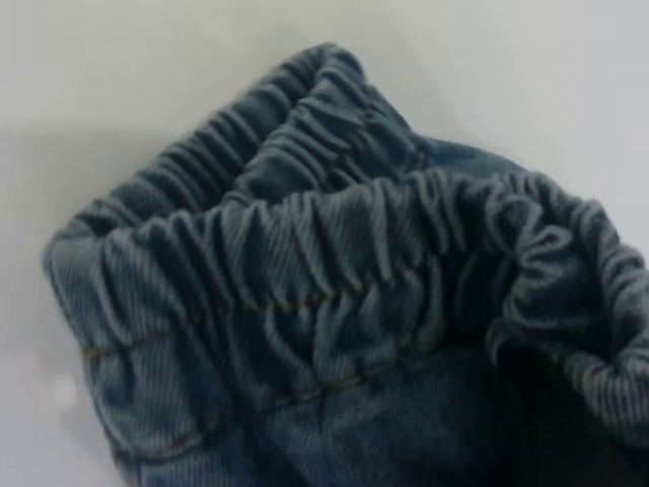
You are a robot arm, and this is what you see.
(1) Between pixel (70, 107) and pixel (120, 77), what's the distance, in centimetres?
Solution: 1.4 centimetres.
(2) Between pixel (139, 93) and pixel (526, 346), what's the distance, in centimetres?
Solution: 10.2 centimetres.
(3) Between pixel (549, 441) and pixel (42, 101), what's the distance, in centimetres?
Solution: 11.8 centimetres.
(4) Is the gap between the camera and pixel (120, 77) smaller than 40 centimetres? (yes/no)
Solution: Yes.
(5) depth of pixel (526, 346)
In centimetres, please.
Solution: 12.1 centimetres.
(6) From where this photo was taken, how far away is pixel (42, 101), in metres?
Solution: 0.133 metres.
